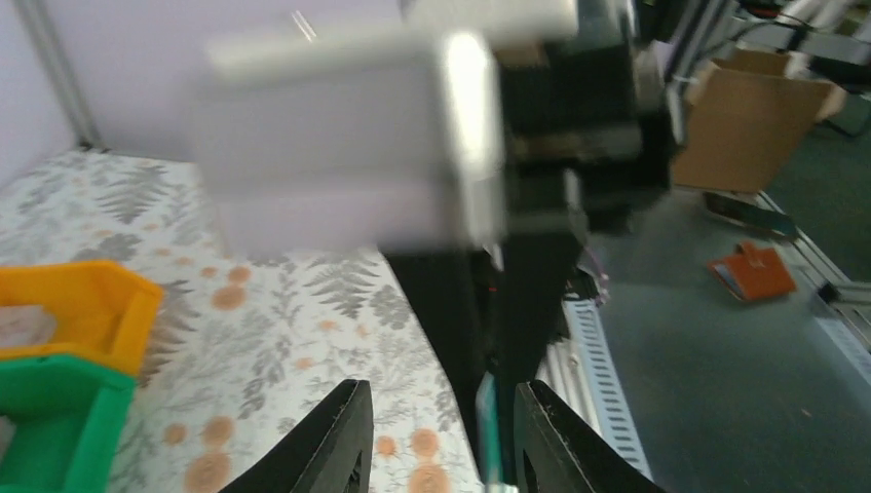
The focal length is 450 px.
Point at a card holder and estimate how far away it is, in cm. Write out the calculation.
Pixel: (751, 272)
Edges: (736, 250), (766, 298)
Apparent size = sqrt((766 - 736)^2 + (298 - 250)^2) = 57 px
Real size: about 7.9 cm
Distance from the camera = focal length * real size / apparent size = 450 * 7.9 / 57 = 62.4 cm
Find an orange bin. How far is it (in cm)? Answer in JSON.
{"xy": [101, 300], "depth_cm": 49.4}
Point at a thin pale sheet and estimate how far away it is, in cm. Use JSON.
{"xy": [298, 323], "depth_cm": 53.9}
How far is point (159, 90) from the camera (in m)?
0.753
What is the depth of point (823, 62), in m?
0.732
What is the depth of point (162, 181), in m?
0.713
